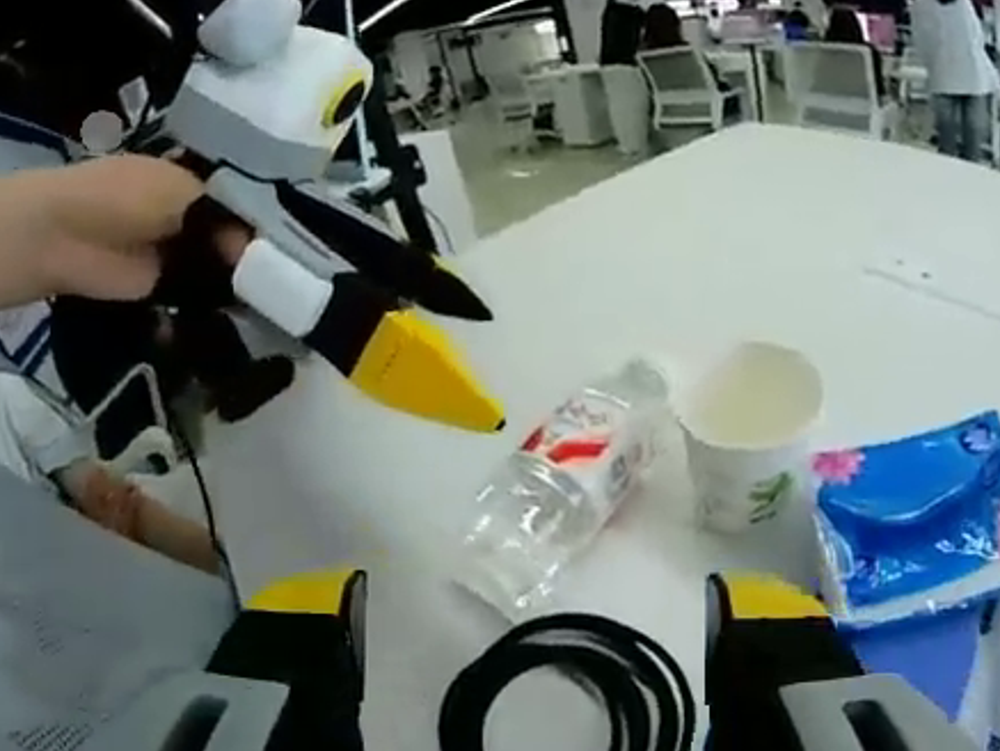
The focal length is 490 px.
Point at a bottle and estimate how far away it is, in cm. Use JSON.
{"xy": [566, 484], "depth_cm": 22.4}
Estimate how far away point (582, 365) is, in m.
0.37
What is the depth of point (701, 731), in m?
0.15
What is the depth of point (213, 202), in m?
0.14
